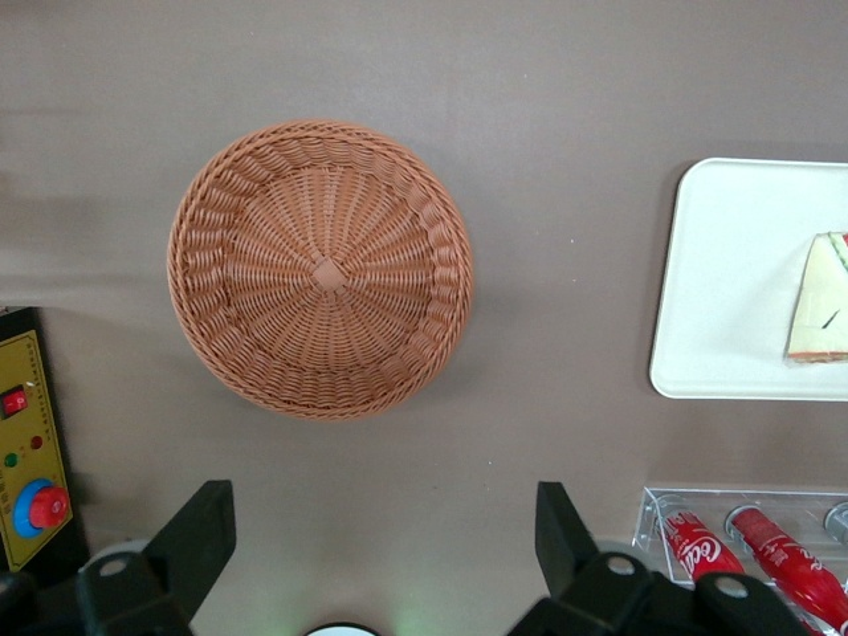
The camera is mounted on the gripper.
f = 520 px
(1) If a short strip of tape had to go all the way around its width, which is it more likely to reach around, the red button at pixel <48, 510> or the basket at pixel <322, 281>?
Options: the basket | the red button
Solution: the red button
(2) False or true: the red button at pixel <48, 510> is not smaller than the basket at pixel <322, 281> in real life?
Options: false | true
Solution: false
